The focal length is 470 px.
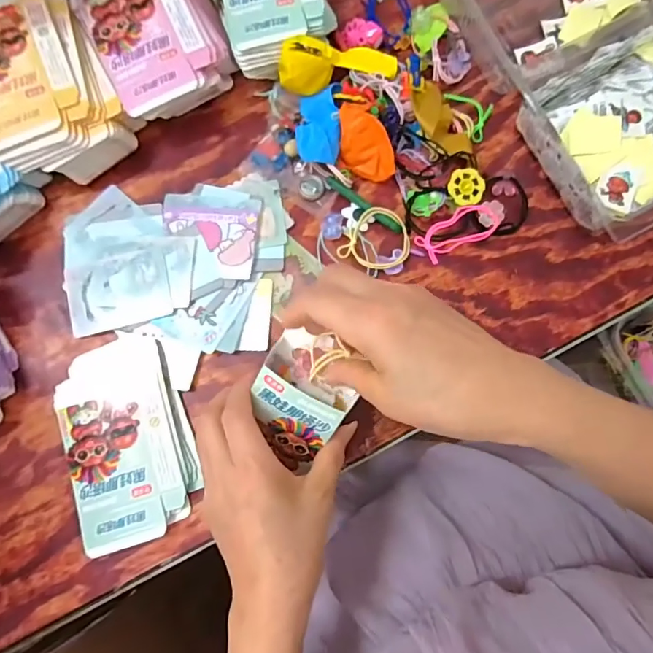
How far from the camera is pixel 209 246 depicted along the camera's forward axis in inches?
16.54

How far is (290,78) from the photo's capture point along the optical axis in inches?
15.64

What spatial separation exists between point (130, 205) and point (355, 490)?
334mm

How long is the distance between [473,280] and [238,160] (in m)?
0.24

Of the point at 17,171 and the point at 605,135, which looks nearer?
the point at 605,135

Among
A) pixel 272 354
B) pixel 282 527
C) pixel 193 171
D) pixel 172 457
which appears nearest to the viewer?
pixel 282 527

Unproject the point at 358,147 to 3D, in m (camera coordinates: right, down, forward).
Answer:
(0.030, -0.156, 0.407)

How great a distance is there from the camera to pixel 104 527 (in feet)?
1.27

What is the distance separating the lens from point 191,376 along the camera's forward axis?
0.41 meters

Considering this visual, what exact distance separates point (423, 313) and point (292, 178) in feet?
0.82

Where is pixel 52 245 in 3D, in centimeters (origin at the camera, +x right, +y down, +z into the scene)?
(-23.8, -7.2, 44.2)

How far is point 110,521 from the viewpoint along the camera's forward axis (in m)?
0.39

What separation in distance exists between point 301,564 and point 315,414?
3.62 inches

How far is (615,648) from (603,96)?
397 mm

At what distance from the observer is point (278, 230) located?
16.64 inches

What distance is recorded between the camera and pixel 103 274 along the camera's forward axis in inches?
16.81

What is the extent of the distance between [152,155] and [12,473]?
295 mm

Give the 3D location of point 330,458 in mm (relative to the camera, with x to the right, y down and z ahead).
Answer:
(5, 92, 330)

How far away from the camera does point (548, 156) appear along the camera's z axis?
390 mm

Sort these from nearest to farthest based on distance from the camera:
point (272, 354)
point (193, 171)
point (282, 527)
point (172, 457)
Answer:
point (282, 527)
point (272, 354)
point (172, 457)
point (193, 171)

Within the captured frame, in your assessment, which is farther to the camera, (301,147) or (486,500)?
(301,147)

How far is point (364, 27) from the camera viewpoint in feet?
1.43

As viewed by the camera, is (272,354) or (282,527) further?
(272,354)
